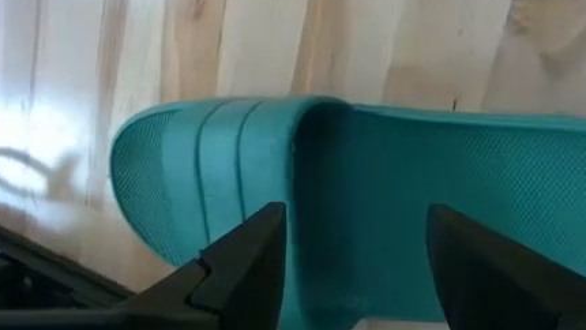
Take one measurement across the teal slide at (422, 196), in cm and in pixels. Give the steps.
Actual span ≈ 9.0 cm
Endpoints: (421, 110), (425, 320)
Apparent span = √((425 − 421)² + (320 − 110)²) = 210 px
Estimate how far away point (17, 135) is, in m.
0.31
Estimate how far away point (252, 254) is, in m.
0.08
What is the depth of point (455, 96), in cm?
19.8
